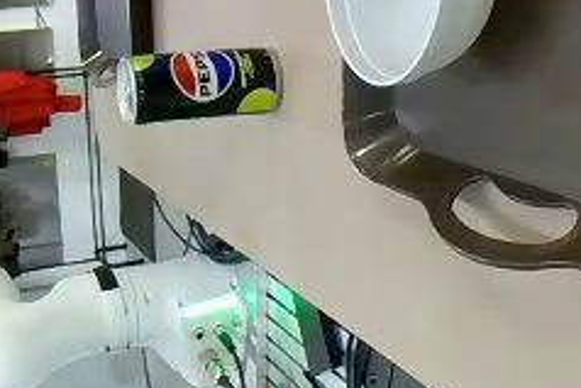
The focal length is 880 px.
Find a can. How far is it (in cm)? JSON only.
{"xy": [186, 84], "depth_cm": 61.8}
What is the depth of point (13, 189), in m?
4.515
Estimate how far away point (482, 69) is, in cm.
42.1
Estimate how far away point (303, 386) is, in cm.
105.8
